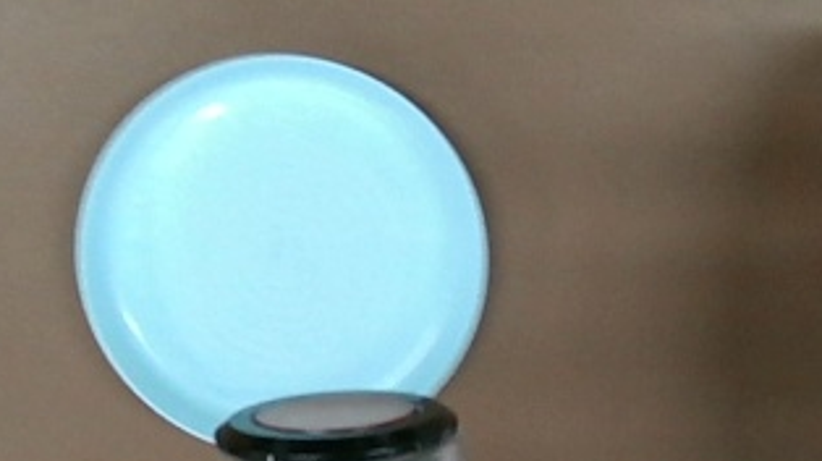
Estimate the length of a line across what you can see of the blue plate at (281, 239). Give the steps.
True size ≈ 18.4 cm
Edges: (80, 277), (475, 197)
Size in the image = √((475 - 80)² + (277 - 197)²) = 403 px
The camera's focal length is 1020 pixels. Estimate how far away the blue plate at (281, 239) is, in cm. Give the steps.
Distance = focal length × true size / size in the image = 1020 × 18.4 / 403 = 46.6 cm
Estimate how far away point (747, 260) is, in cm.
49.8
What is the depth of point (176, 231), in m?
0.472
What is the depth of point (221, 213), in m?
0.471
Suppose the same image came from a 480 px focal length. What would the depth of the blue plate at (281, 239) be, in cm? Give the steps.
Distance = focal length × true size / size in the image = 480 × 18.4 / 403 = 21.9 cm
